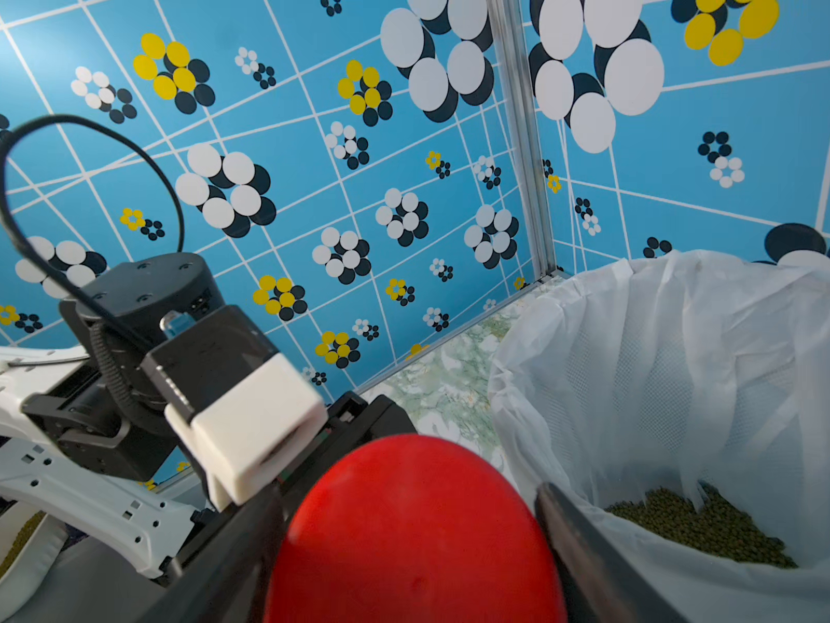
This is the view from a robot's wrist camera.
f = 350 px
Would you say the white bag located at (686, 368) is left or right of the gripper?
right
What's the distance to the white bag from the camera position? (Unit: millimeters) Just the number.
320
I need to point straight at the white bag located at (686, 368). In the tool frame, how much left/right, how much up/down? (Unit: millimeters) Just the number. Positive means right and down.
262, 105
